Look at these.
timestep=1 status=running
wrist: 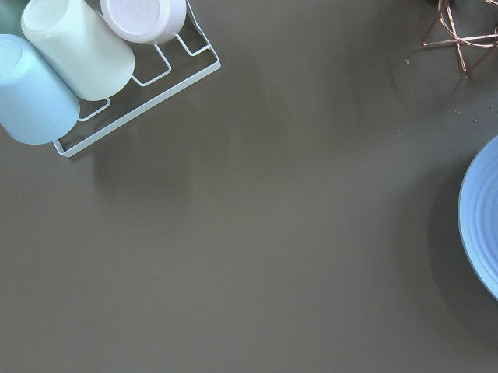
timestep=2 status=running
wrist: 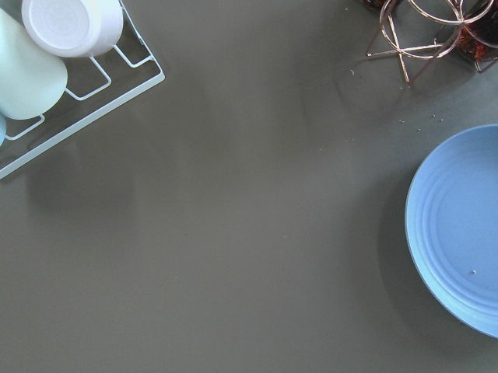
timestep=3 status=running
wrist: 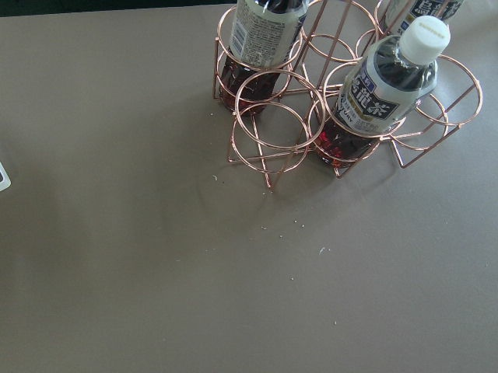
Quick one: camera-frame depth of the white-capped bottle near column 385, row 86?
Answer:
Approximately 0.287 metres.
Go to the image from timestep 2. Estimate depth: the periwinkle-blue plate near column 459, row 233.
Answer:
Approximately 0.398 metres.
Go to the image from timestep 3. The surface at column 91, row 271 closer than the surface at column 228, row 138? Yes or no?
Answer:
Yes.
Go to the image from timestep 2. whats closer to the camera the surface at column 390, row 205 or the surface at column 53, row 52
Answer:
The surface at column 53, row 52.
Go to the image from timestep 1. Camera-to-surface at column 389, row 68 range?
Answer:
Approximately 0.434 metres.
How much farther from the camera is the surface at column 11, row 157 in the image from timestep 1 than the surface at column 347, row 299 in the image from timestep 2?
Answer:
0.080 metres.
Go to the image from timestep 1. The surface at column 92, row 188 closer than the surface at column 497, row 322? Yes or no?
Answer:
No.
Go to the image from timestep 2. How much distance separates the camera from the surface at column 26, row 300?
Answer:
Approximately 0.387 metres.
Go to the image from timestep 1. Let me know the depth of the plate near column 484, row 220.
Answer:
Approximately 0.386 metres.
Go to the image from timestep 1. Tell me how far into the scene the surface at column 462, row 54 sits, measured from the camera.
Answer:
Approximately 0.427 metres.
